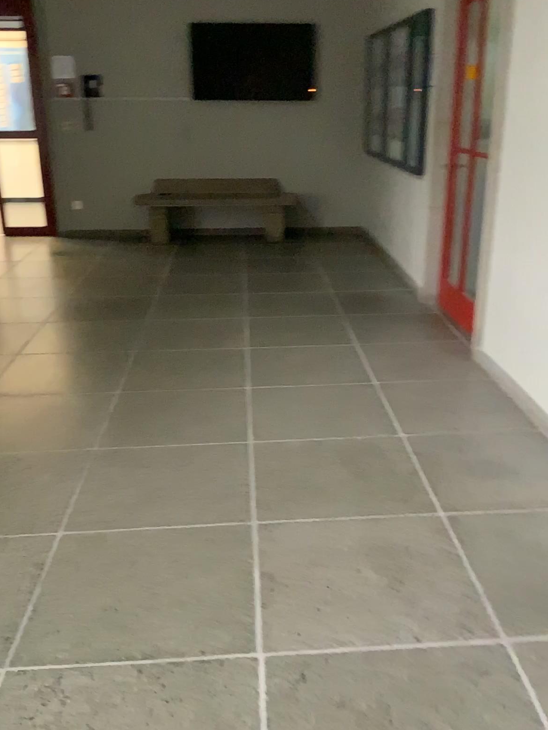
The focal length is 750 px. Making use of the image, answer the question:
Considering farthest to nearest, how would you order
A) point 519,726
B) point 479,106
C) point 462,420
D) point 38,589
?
point 479,106, point 462,420, point 38,589, point 519,726

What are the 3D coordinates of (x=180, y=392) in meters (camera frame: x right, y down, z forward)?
(-0.48, 0.14, 3.88)

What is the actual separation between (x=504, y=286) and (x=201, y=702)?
2.67 m

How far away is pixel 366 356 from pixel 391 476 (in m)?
1.47

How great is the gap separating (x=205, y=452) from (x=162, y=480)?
284 millimetres

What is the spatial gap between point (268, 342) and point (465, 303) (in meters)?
1.22

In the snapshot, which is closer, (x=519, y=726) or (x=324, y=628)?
(x=519, y=726)

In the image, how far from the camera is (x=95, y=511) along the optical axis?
2783 millimetres

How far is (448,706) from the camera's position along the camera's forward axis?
1859 mm

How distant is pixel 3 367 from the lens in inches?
169

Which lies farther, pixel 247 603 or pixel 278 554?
pixel 278 554

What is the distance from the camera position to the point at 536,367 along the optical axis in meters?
3.50

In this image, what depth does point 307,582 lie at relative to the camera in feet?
7.71

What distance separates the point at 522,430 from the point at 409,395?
614 millimetres

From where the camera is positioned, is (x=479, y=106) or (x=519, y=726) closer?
(x=519, y=726)

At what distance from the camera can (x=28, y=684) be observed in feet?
6.44

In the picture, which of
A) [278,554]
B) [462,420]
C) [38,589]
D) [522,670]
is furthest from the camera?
[462,420]

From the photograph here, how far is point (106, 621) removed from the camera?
7.19 feet

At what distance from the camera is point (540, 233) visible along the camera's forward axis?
341cm

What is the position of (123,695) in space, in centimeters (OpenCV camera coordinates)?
(-38, 84, 192)

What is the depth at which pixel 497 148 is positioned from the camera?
12.7 feet

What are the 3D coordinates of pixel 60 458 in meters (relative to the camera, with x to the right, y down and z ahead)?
(-0.90, 0.40, 3.19)

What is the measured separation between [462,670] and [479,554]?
0.56 meters
